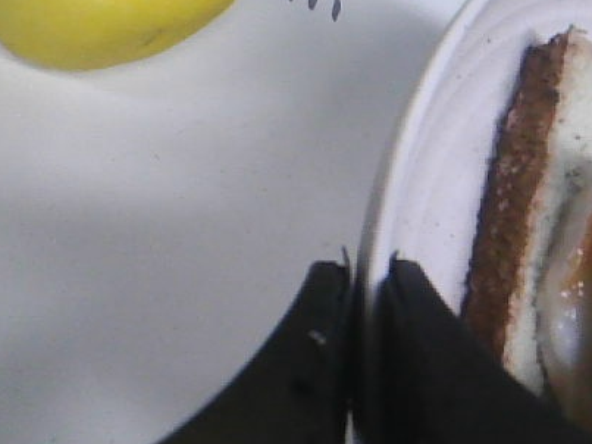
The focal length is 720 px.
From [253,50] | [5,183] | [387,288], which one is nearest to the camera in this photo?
[387,288]

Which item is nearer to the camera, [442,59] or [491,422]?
[491,422]

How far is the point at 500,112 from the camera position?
17.0cm

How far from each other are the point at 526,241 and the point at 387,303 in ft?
0.184

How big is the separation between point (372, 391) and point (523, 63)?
0.096 m

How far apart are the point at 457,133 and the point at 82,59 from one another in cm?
10.5

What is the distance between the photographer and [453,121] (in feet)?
0.528

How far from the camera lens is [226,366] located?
0.788 ft

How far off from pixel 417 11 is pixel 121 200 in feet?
0.562

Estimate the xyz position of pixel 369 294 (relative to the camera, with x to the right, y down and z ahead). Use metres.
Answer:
(0.012, 0.012, 0.119)

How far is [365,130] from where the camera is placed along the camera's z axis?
0.293m

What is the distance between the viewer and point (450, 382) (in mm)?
84

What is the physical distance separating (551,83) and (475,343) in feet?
0.296

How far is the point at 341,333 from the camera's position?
106 millimetres

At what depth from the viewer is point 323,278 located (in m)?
0.117

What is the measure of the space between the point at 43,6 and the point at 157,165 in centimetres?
6.8

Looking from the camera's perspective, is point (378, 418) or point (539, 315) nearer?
point (378, 418)

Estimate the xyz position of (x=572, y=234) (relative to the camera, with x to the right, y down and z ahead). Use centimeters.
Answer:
(5.9, 0.3, 15.2)

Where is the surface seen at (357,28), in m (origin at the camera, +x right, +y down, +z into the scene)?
(0.026, -0.083, 0.301)

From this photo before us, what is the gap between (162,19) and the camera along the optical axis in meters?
0.196

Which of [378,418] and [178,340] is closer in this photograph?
[378,418]

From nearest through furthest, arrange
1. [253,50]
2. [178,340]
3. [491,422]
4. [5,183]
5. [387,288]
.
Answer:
[491,422], [387,288], [5,183], [178,340], [253,50]

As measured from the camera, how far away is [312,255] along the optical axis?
267 millimetres
